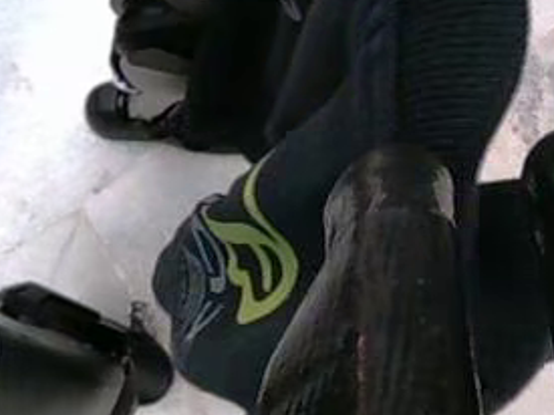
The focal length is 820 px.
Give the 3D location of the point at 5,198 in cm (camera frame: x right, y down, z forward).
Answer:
(-27.1, -0.9, 87.7)

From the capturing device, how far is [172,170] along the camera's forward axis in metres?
0.88

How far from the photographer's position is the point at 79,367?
44.9 centimetres

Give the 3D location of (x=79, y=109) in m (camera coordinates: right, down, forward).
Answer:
(-0.202, -0.102, 0.891)

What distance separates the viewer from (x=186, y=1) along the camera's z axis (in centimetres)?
48.8

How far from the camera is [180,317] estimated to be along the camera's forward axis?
19.4 centimetres

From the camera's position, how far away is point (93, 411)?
18.40 inches

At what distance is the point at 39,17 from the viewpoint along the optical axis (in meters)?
0.91

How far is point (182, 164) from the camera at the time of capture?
0.88 m

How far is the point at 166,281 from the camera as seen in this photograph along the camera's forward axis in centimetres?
20.6

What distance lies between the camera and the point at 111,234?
87.1cm
